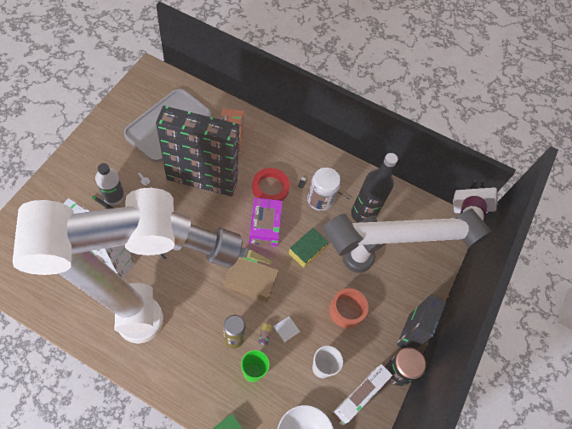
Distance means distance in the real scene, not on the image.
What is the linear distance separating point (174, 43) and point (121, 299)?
105.5 centimetres

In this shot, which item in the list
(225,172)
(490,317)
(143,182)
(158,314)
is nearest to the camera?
(490,317)

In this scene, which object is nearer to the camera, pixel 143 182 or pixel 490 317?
pixel 490 317

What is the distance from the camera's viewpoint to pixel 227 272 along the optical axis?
1.441m

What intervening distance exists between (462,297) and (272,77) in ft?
2.952

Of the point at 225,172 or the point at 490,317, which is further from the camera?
the point at 225,172

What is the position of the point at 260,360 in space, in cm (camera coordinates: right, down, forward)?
(-6.5, 36.2, 133.3)

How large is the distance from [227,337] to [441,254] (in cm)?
67.4

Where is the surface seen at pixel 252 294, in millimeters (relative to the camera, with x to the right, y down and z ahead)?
(-90, 213, 1436)

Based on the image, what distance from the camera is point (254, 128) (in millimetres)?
1710

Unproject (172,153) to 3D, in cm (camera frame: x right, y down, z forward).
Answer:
(-31.0, -16.6, 145.4)

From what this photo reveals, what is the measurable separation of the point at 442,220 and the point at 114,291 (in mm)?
765

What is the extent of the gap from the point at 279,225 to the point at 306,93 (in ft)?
1.611

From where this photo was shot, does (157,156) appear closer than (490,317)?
No

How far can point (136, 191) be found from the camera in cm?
100.4

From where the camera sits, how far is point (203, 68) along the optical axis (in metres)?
1.899

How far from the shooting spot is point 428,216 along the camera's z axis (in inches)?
64.08

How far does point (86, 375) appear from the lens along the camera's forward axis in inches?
84.21

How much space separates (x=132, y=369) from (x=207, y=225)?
441 millimetres

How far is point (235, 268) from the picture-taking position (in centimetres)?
144.9

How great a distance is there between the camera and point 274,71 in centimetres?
172.4

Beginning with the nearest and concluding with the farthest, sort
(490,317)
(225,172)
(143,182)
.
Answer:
(490,317) → (225,172) → (143,182)

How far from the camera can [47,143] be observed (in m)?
2.609
